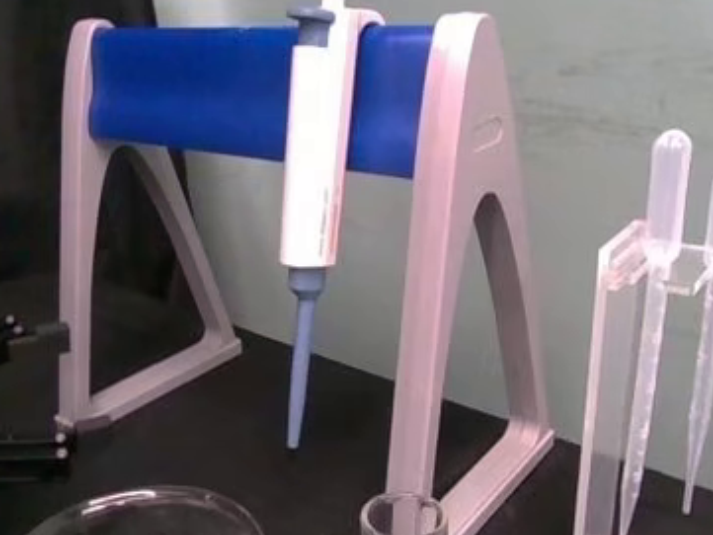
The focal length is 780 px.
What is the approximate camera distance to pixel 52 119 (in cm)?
84.0

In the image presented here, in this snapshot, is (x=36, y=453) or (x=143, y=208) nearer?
(x=36, y=453)

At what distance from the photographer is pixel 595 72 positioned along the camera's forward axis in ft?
2.39

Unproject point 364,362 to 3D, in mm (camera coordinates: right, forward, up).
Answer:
(11, 1059, -130)

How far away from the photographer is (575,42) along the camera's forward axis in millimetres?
732

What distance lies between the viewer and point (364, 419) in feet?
1.84

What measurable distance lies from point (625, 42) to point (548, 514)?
443 mm

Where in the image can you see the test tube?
(403, 532)

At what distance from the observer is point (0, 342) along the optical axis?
0.42 meters

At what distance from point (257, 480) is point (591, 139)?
1.518 ft

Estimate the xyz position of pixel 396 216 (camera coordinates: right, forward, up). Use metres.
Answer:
(0.047, 0.937, 0.060)

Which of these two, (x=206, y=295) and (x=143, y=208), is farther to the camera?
(x=143, y=208)

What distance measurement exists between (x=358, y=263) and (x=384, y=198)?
0.10 metres

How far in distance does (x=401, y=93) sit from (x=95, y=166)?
0.25 metres

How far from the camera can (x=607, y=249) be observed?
1.036 feet

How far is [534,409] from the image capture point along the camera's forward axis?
0.48 meters

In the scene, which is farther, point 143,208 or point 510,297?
point 143,208

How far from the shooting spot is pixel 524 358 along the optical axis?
46.1 centimetres
